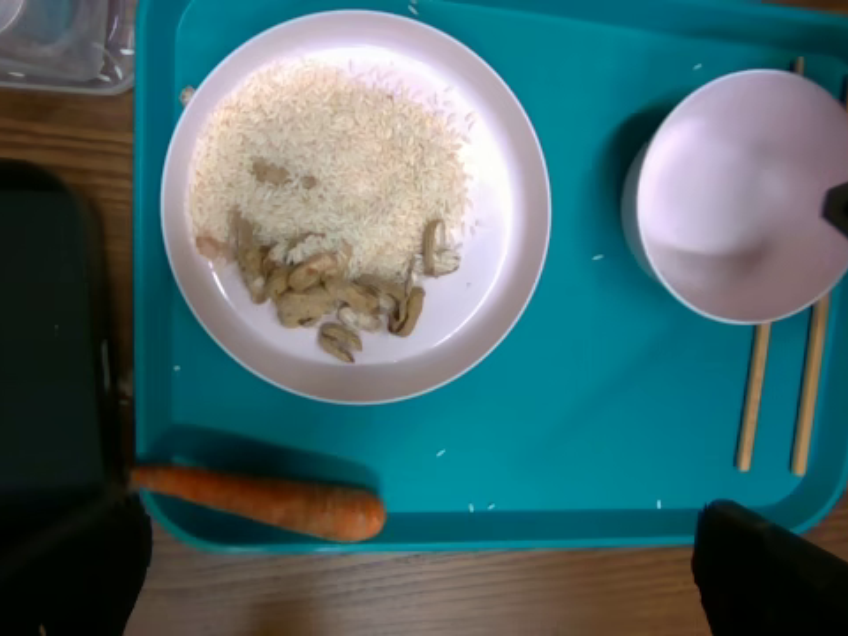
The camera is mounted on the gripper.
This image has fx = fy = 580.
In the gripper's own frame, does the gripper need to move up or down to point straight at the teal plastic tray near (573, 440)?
Shift down.
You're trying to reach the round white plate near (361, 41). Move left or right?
Looks like left.
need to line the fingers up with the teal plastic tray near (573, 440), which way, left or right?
Should be right.
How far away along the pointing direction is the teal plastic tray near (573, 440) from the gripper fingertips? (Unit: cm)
Around 19.6 cm to go.
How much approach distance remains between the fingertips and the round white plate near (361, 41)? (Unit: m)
0.229 m forward.
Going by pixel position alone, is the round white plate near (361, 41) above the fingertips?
Yes.
